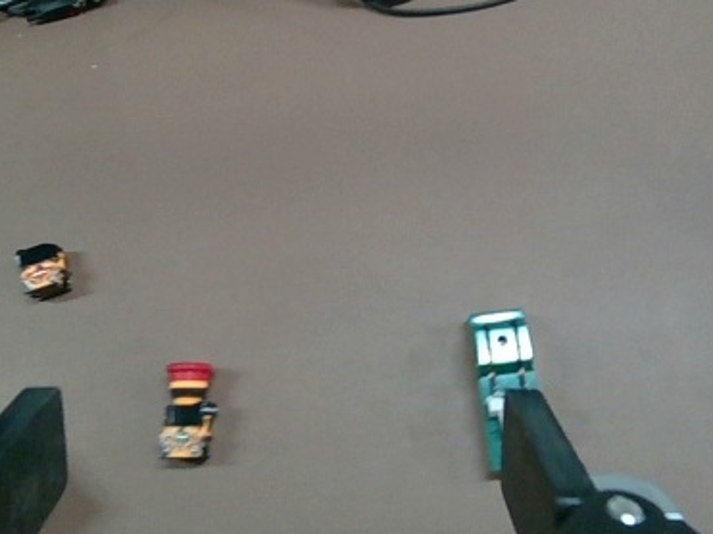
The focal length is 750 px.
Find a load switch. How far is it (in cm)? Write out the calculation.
Pixel: (502, 371)
Endpoints: (479, 394), (538, 386)
Span in pixels = √((538 − 479)² + (394 − 386)²) = 60 px
Actual span ≈ 4.5 cm
Distance = focal length × actual span ÷ span in pixels = 750 × 4.5 ÷ 60 = 56.2 cm
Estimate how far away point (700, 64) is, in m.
0.69
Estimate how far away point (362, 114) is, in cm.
71.7
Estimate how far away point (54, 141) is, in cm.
75.1
